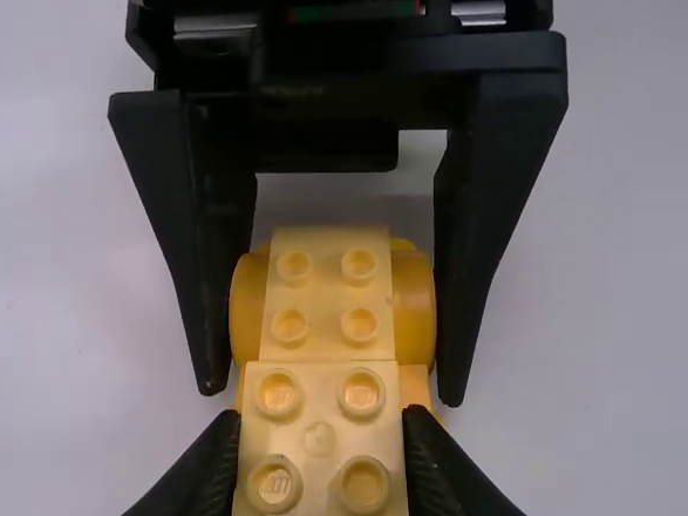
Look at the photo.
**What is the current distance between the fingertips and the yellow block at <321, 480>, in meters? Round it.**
I estimate 0.01 m.

